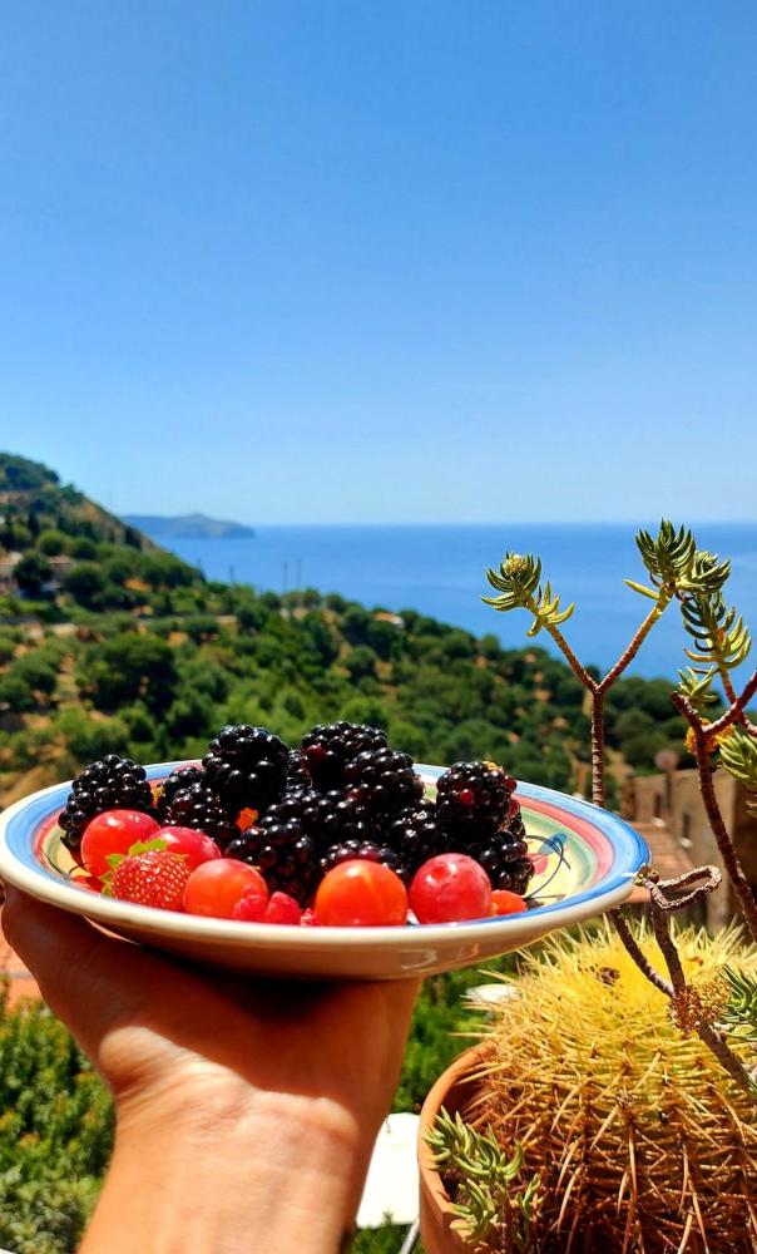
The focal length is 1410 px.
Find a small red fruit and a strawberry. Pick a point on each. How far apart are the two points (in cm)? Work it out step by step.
Small red fruit: pixel (361, 897), depth: about 43.1 cm
Strawberry: pixel (151, 879), depth: about 44.7 cm
Offset in the image plane: about 6.7 cm
Depth offset = 44.7 - 43.1 = 1.6 cm
Distance = sqrt(offset in the image plane^2 + depth offset^2) = sqrt(6.7^2 + 1.6^2) = 6.9 cm
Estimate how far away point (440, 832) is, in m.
0.503
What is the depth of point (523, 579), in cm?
45.3
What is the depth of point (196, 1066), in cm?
42.1
